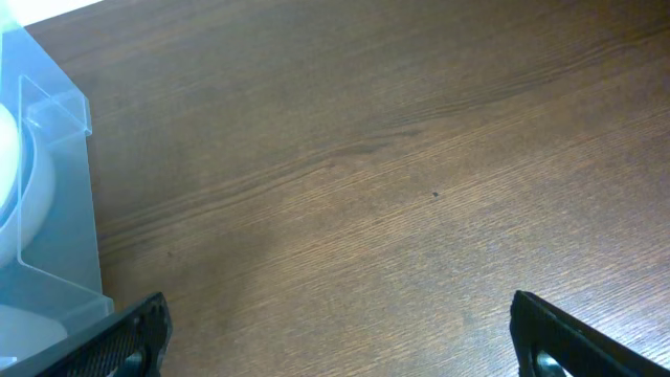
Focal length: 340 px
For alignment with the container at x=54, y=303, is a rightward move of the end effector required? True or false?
False.
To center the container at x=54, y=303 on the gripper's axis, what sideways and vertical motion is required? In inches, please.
9.1 inches to the left / 5.3 inches down.
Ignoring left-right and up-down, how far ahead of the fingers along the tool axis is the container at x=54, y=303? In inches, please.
5.6 inches.
